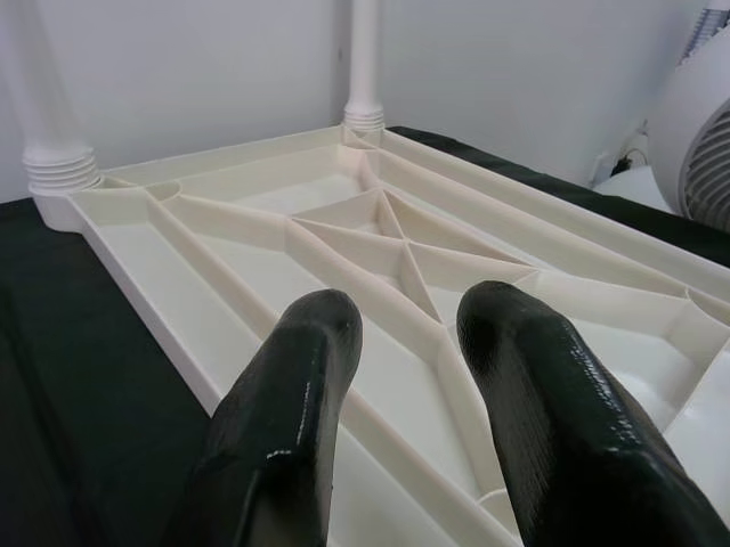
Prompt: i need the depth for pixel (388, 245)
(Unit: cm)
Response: 32.2 cm

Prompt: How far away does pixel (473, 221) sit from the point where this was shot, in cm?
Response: 40.4 cm

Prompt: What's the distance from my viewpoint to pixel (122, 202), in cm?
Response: 36.1 cm

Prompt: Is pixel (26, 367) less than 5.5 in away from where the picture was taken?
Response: no

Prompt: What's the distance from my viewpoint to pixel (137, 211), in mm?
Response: 368 mm

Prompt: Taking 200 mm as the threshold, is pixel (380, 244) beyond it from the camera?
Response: yes

